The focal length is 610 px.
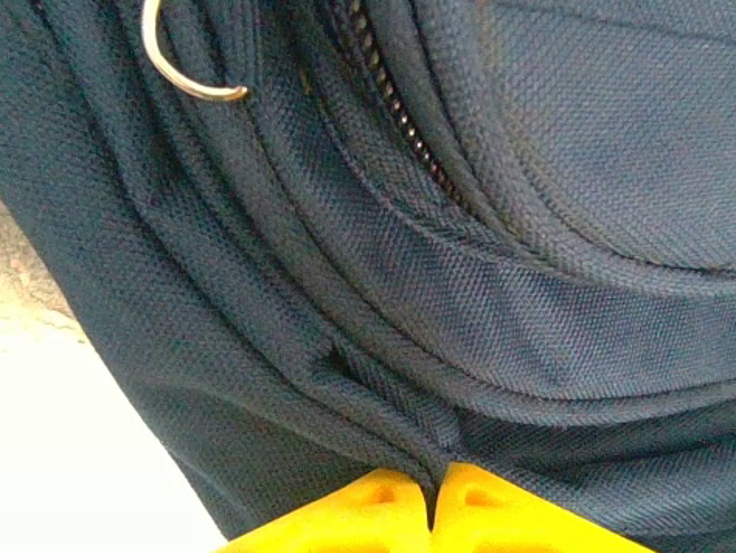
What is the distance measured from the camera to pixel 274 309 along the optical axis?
9.7 centimetres

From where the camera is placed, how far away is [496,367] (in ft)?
0.32

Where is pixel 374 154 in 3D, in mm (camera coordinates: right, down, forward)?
(1, -17, 87)

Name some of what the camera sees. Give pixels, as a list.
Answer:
- metal D-ring (185, 33)

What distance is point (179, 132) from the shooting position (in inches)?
3.66

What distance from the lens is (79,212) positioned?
0.10m

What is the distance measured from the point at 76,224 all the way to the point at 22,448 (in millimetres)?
62

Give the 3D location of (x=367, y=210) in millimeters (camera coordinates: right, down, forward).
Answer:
(0, -10, 91)

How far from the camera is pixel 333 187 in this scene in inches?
3.53

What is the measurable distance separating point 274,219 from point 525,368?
0.05 m

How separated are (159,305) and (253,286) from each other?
0.049ft

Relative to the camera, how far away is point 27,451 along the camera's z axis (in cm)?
13.1

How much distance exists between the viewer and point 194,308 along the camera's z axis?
0.10 m

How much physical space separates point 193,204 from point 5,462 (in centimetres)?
7.6

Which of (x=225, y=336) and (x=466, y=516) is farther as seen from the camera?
(x=225, y=336)

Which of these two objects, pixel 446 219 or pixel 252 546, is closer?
pixel 252 546

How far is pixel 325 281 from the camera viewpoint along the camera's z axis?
9.5 cm
